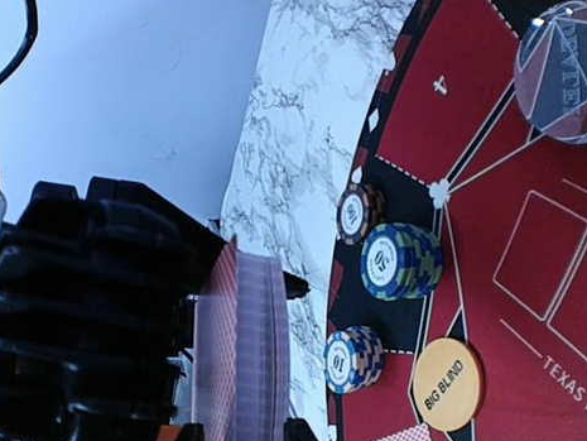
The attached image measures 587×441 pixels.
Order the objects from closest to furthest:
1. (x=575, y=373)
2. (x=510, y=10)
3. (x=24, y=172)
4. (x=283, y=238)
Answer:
1. (x=575, y=373)
2. (x=510, y=10)
3. (x=283, y=238)
4. (x=24, y=172)

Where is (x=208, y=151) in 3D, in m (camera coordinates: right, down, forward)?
(-0.130, -0.108, 0.659)

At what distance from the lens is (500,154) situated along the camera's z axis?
0.637ft

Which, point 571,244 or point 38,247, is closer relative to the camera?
point 38,247

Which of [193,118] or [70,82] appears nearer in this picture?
[70,82]

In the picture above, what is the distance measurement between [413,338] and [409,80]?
156 millimetres

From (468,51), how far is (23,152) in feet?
2.035

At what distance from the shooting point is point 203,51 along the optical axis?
0.573 metres

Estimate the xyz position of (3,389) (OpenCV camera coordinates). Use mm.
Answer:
(-37, 22, 44)

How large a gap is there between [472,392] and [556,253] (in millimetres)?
76

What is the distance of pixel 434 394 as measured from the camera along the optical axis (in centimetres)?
20.9

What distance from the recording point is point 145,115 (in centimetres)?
60.0

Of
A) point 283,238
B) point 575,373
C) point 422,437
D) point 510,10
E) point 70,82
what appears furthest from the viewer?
point 70,82

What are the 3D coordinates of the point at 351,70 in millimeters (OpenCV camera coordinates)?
(48, -119, 333)

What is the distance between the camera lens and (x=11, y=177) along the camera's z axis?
1.921 feet

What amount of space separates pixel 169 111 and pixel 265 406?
570mm

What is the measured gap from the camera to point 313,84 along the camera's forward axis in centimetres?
39.6

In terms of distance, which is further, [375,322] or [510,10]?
[375,322]

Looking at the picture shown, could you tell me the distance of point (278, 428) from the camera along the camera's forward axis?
0.346 ft

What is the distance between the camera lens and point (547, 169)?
0.554 feet

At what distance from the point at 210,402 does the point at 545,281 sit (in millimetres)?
142

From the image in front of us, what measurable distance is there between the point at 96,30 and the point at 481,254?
0.547 metres

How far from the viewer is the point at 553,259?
0.531 feet
